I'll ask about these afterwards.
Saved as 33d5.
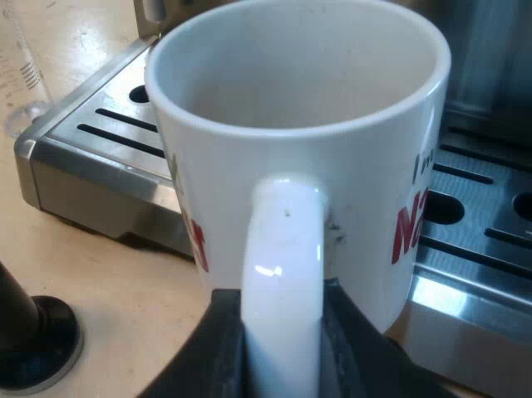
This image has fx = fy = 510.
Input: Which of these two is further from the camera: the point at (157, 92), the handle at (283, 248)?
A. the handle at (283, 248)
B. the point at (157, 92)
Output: B. the point at (157, 92)
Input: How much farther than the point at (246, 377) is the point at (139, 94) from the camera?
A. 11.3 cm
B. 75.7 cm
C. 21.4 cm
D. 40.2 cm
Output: C. 21.4 cm
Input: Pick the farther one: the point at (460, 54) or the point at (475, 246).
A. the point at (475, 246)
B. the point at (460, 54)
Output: B. the point at (460, 54)
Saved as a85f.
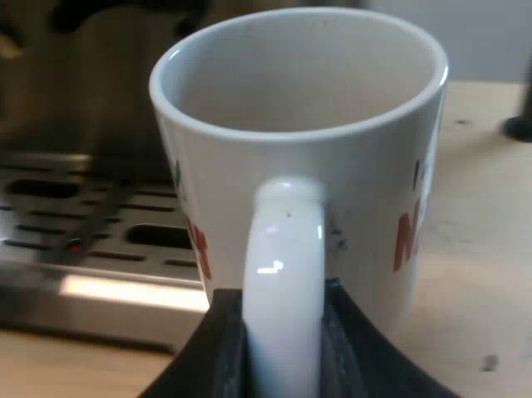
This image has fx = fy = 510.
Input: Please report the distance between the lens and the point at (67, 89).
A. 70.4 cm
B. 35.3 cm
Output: B. 35.3 cm
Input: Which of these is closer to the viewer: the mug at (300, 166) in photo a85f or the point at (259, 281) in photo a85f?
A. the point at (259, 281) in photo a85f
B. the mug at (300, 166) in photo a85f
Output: A. the point at (259, 281) in photo a85f
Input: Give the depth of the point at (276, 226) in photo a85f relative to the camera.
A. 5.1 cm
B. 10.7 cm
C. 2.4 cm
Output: B. 10.7 cm
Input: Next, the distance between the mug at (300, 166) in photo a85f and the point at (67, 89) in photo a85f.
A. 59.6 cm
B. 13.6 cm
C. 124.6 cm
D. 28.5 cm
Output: D. 28.5 cm
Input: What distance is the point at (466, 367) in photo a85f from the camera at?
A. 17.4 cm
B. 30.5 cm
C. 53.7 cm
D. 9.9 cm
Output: B. 30.5 cm
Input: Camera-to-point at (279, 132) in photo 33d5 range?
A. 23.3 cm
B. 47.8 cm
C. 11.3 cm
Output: C. 11.3 cm
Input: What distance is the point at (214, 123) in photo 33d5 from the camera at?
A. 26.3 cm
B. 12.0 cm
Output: B. 12.0 cm
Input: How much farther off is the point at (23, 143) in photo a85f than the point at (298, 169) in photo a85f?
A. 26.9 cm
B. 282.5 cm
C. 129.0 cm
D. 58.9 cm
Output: A. 26.9 cm
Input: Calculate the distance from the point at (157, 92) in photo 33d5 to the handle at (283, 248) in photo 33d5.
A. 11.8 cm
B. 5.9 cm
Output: B. 5.9 cm
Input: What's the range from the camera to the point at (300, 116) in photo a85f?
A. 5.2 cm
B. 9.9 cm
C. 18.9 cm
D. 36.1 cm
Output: C. 18.9 cm
